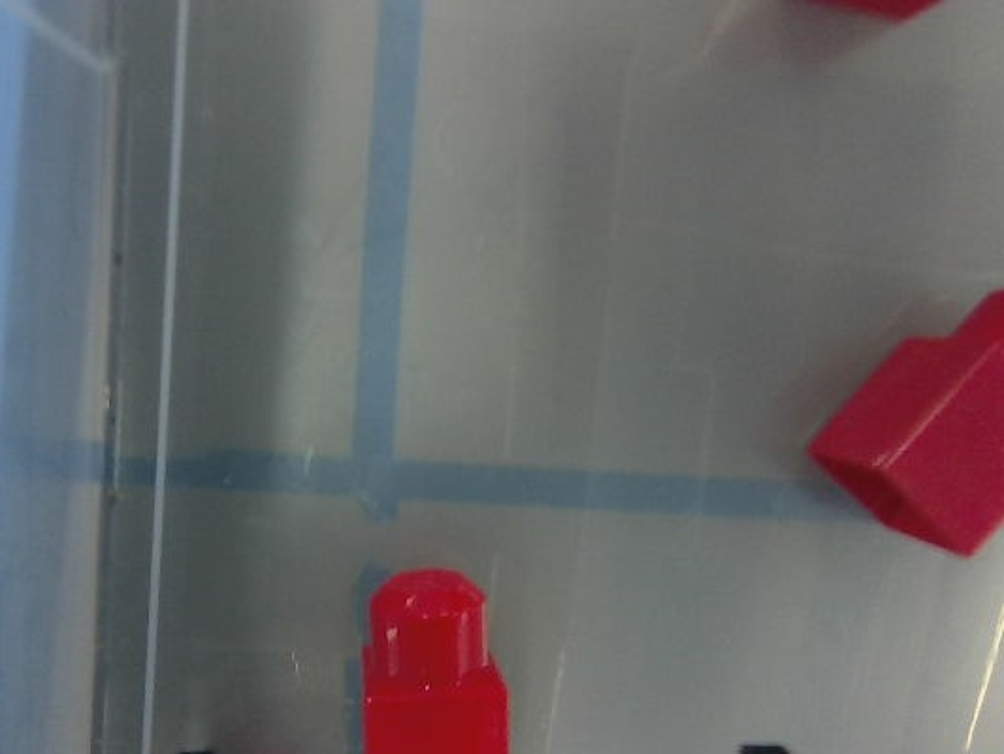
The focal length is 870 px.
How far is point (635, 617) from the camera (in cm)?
22.1
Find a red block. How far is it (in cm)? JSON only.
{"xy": [436, 705], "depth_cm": 18.2}
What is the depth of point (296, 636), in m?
0.215
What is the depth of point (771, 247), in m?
0.208
